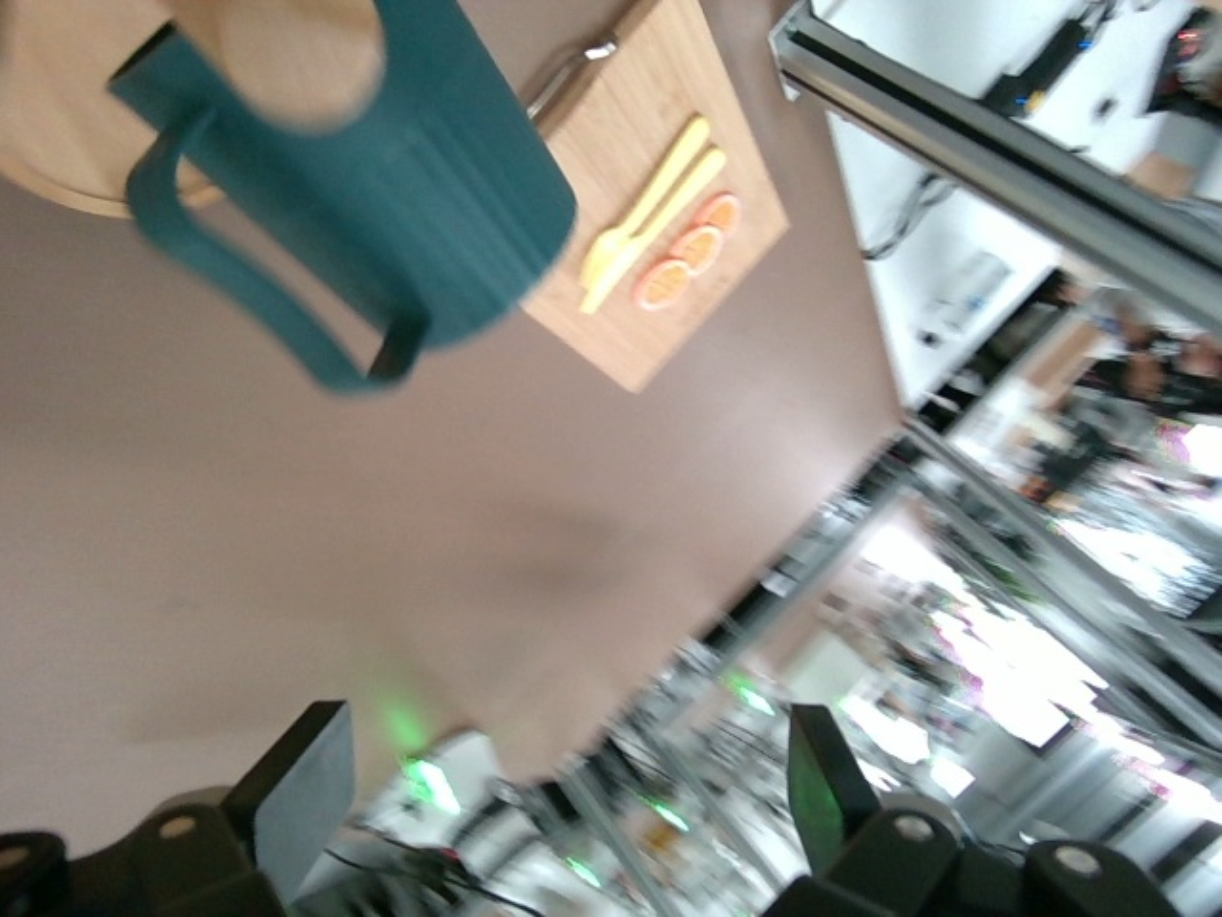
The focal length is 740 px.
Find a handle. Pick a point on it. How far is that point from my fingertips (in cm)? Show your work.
Where the fingertips would meet: pixel (570, 746), depth ≈ 16.4 cm
Handle: pixel (694, 138), depth ≈ 57.6 cm
Forward = object depth − fingertip depth = 57.6 − 16.4 = 41.2 cm
Right of the fingertips ≈ 7.0 cm
Down from the fingertips ≈ -31.9 cm
Straight-line distance = √(forward² + right² + down²) = √(41.2² + 7.0² + (-31.9)²) = 52.6 cm
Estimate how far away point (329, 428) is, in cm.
56.6
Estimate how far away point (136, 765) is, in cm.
69.1
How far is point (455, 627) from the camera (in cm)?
93.1
